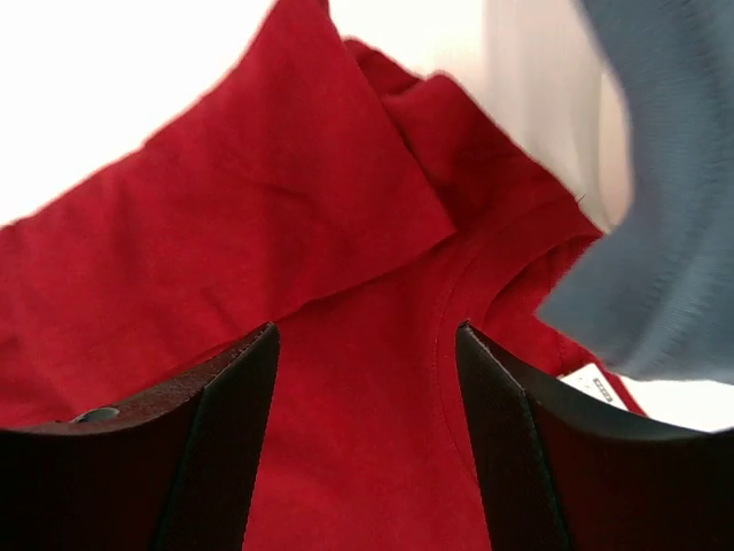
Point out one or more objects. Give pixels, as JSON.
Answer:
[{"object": "collar tag", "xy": [593, 385]}]

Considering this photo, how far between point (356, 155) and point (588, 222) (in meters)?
0.109

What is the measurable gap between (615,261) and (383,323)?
118mm

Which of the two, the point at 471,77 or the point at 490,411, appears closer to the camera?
the point at 490,411

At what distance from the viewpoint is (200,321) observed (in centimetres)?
19.9

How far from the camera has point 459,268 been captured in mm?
205

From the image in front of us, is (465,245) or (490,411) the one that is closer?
(490,411)

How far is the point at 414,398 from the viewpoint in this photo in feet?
0.663

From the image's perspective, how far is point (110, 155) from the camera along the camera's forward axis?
211 millimetres

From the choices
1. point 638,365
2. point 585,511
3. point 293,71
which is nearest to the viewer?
point 585,511

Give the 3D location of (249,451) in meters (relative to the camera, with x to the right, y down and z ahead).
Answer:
(-0.032, 0.045, 0.116)

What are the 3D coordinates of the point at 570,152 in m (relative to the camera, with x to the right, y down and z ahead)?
(0.095, -0.061, 0.213)

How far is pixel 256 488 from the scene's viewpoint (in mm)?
199

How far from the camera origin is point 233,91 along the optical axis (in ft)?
0.641

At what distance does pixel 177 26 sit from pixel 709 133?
0.230 meters

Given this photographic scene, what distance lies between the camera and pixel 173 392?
88 mm

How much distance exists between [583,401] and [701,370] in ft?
0.097

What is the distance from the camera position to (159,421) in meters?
0.070
